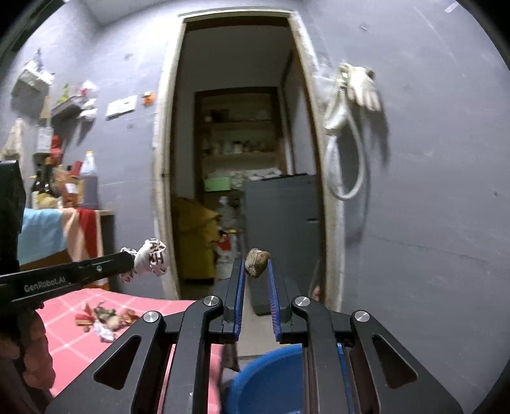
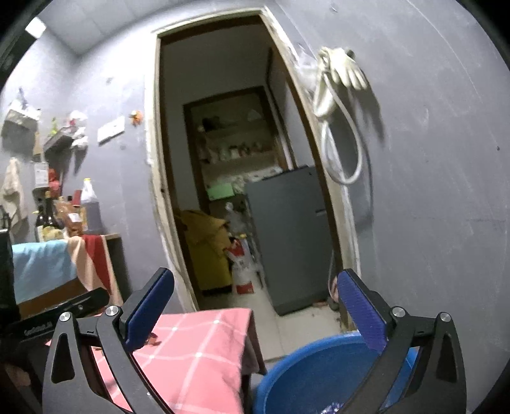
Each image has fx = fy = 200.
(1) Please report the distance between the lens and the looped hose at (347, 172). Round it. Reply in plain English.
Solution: Maybe 72 cm.
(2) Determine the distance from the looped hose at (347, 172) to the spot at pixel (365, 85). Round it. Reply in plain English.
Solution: That's roughly 36 cm.
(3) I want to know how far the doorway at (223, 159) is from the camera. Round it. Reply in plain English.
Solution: Somewhere near 201 cm.
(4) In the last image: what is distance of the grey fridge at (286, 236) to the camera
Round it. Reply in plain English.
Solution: Close to 110 cm.
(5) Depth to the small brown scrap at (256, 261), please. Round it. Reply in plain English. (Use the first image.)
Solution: Around 12 cm.
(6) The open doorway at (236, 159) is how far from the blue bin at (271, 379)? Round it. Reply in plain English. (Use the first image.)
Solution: Close to 196 cm.
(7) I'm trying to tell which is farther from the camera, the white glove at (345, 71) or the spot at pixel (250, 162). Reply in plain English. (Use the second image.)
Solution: The spot at pixel (250, 162) lies farther out.
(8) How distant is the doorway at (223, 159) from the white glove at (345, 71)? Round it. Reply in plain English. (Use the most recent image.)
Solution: Around 168 cm, point to point.
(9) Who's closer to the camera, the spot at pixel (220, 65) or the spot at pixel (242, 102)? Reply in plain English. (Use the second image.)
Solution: The spot at pixel (220, 65) is closest.
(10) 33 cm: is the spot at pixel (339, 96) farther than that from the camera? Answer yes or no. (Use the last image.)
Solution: yes
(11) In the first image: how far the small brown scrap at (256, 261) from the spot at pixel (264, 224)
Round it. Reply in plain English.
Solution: It comes to 99 cm.
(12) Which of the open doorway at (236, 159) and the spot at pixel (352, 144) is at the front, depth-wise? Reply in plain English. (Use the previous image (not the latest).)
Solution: The spot at pixel (352, 144) is closest.
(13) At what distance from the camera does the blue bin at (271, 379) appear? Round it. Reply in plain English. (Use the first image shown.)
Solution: It's about 29 cm away.
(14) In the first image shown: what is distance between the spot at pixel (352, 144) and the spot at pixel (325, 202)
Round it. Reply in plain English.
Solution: I'd say 29 cm.
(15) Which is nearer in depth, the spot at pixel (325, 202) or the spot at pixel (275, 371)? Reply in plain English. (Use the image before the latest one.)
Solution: The spot at pixel (275, 371).
